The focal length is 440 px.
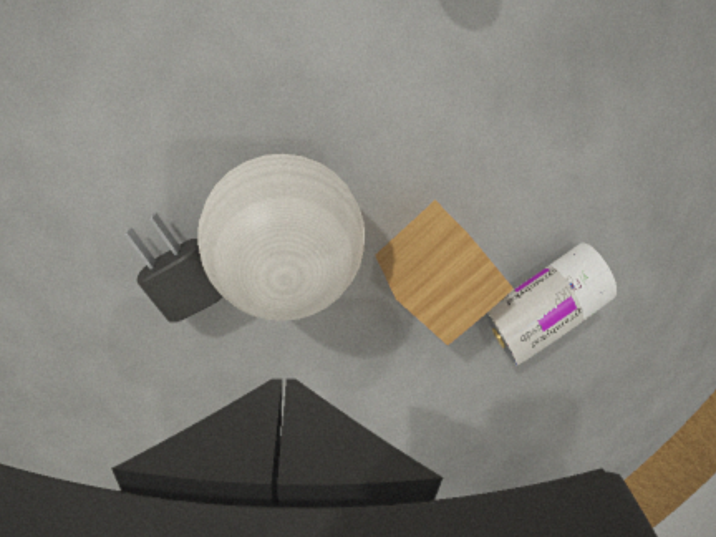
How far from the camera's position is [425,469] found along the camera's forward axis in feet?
0.225

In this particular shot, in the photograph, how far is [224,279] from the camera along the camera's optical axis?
5.06 inches

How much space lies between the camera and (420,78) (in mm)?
159

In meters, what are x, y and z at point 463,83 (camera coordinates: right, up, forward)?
(0.043, 0.072, 0.163)

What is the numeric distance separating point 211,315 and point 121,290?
0.043 meters

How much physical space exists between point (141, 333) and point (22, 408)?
0.111 metres

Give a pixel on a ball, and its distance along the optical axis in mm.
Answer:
(280, 237), 121 mm

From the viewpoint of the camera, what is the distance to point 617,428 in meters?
0.323

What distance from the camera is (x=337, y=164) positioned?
0.556 feet

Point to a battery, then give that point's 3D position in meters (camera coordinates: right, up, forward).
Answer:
[552,302], at (0.090, -0.017, 0.191)

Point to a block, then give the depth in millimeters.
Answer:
[441, 274], 161 millimeters

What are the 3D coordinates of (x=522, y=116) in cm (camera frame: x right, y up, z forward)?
(7.2, 6.3, 17.4)

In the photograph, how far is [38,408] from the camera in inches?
8.01

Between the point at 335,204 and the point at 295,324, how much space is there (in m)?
0.088

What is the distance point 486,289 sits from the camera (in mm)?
169

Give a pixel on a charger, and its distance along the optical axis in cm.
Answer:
(174, 275), 16.0 cm

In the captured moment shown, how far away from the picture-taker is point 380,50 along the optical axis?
0.495 ft
